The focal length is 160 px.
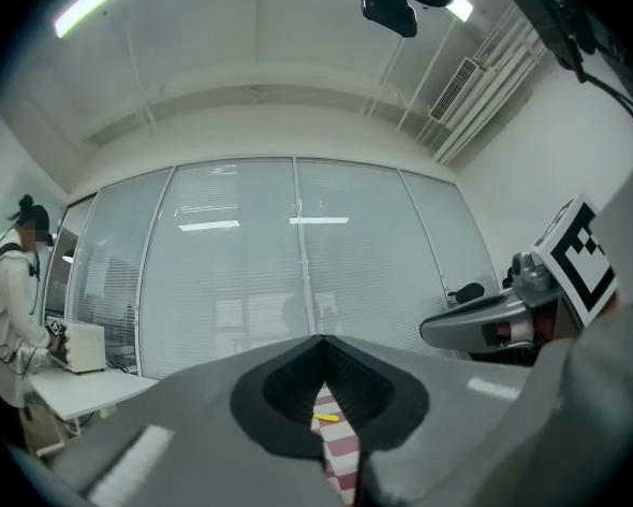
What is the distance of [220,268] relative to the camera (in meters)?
0.824

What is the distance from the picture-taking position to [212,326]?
0.710 meters

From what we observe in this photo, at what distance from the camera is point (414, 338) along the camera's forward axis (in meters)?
0.874

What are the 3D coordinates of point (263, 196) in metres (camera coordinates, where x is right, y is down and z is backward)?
(-0.362, -0.391, -1.041)

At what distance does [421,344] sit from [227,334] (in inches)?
45.68

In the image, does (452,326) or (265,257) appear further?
(265,257)

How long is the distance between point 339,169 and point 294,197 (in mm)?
507

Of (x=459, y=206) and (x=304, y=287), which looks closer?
(x=304, y=287)

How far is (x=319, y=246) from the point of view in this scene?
3.231 ft

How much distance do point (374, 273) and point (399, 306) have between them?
0.891 feet

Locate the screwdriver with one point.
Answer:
(326, 418)

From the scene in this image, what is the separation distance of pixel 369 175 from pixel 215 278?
1409 mm

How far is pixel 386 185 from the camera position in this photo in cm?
130.6

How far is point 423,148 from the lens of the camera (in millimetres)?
1783

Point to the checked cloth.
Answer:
(339, 461)

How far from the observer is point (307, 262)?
930 millimetres

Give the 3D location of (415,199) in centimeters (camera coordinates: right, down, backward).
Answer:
(92.3, -50.9, -132.2)

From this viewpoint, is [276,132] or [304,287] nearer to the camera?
[304,287]

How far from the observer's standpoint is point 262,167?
1136 mm
